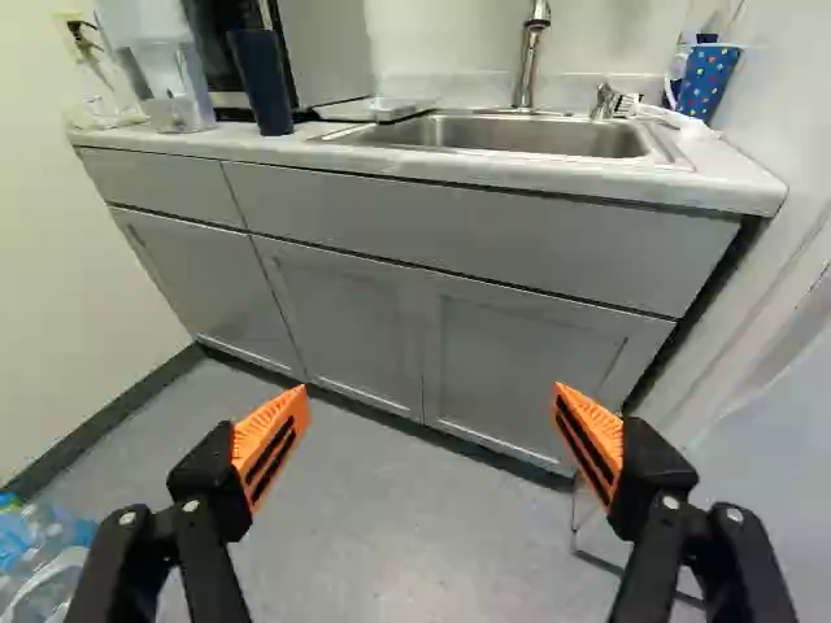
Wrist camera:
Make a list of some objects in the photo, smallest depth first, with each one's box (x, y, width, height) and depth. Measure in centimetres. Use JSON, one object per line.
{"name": "dark blue tumbler", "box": [227, 29, 66, 107], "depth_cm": 54.2}
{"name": "blue polka dot mug", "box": [676, 44, 65, 79], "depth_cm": 57.2}
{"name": "gray cabinet", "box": [423, 274, 251, 200], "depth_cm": 68.1}
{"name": "metal faucet", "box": [512, 0, 39, 110], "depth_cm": 69.3}
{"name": "metal faucet", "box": [588, 80, 33, 41], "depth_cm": 71.0}
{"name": "stainless steel sink", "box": [321, 112, 357, 54], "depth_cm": 78.0}
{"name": "gray cabinet", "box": [253, 236, 169, 185], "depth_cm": 80.5}
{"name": "gray cabinet", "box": [112, 208, 193, 171], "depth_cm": 94.8}

